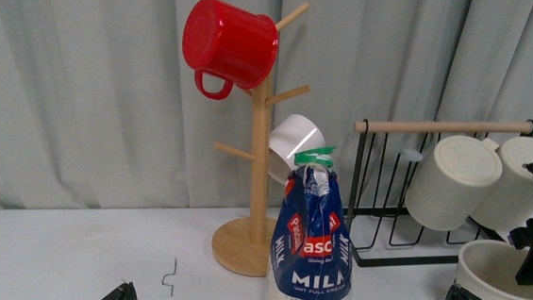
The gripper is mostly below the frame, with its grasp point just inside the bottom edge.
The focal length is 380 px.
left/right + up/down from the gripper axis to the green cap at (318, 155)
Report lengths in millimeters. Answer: Move 45 millimeters to the right and 42 millimeters down.
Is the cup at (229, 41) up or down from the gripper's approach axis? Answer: In gripper coordinates, the vertical direction toward the cup at (229, 41) is up.
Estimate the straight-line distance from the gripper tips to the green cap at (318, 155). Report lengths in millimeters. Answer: Around 205 millimeters, I'd say.
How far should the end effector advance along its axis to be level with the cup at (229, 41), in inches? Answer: 11.5 inches.
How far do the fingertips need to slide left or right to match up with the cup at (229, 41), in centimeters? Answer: Just about 2.7 centimeters to the left.
